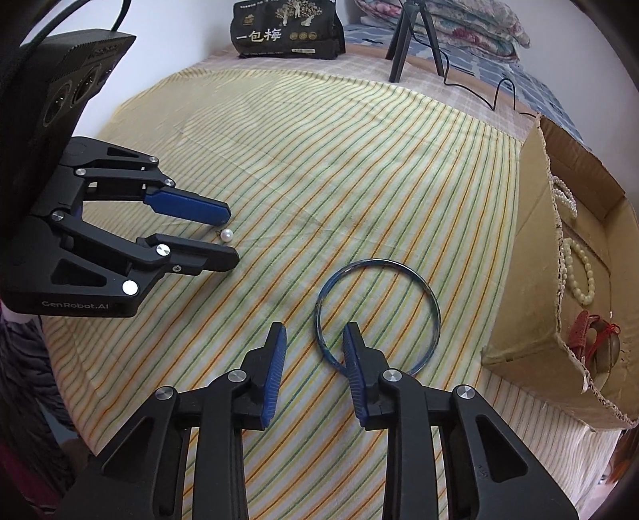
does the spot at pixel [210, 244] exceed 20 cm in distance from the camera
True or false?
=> False
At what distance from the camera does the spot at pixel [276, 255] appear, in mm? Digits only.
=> 143
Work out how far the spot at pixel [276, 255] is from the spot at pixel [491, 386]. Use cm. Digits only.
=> 14.8
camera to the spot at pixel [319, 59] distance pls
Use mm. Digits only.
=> 320
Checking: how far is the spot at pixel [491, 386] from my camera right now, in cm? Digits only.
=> 9.8
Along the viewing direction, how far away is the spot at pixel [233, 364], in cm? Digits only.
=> 11.8
